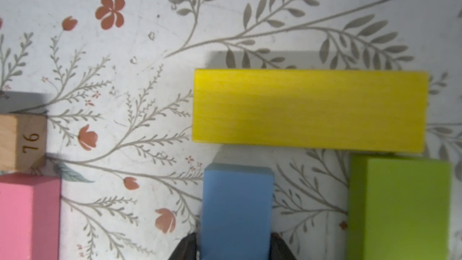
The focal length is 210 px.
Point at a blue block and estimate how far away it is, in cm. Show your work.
Position in the image: (235, 226)
Edges: (200, 240), (269, 244)
Apparent size = sqrt((269 - 200)**2 + (244 - 240)**2) = 69 px
Real size ~ 2.8 cm
Distance from the camera = focal length * real size / apparent size = 210 * 2.8 / 69 = 8.5 cm
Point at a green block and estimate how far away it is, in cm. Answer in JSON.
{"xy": [399, 189], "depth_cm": 7.7}
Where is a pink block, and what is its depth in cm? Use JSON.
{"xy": [18, 198], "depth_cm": 9.4}
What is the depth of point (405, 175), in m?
0.077
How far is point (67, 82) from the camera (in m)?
0.106
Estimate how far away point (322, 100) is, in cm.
8.0
